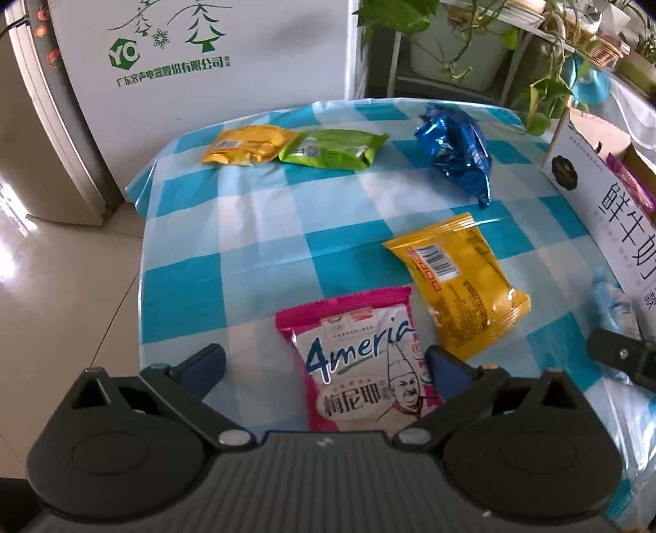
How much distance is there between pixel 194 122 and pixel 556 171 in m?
0.491

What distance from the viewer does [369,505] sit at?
41 mm

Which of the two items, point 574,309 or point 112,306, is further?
point 112,306

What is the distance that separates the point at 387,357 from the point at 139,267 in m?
0.576

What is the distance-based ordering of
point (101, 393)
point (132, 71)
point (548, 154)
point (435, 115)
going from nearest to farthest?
point (101, 393)
point (435, 115)
point (548, 154)
point (132, 71)

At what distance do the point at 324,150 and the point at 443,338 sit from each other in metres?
0.172

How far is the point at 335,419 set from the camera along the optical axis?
0.125 metres

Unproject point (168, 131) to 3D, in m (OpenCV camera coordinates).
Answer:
(-0.261, -0.240, 0.421)

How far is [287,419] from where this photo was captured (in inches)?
5.30

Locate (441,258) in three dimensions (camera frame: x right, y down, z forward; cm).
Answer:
(6.8, -1.0, 16.9)

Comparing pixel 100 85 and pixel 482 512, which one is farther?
pixel 100 85

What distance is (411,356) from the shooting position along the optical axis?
0.136 metres

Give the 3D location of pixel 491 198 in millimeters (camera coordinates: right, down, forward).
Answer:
(142, -66, 227)

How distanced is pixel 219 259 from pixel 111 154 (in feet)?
1.753

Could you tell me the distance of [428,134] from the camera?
19.7cm

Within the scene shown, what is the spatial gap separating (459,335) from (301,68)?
34.5 centimetres

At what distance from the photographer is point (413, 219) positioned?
0.208 m

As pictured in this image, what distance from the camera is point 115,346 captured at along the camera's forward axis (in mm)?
448

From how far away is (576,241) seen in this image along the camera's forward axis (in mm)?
204

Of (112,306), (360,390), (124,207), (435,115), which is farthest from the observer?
(124,207)

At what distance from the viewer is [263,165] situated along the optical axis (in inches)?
9.82

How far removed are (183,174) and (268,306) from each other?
170 millimetres

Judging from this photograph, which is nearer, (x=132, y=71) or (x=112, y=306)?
(x=132, y=71)
